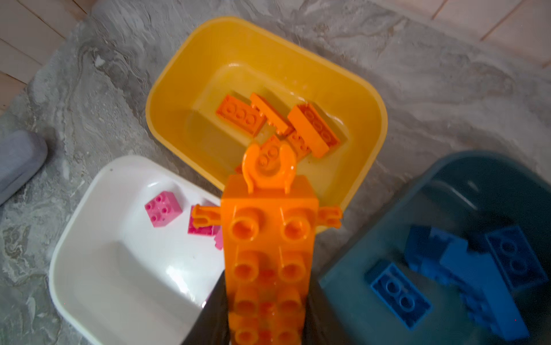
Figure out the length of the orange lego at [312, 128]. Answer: 2.5 inches
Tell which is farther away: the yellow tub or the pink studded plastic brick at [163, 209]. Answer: The yellow tub
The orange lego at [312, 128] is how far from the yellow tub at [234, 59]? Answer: 6.2 inches
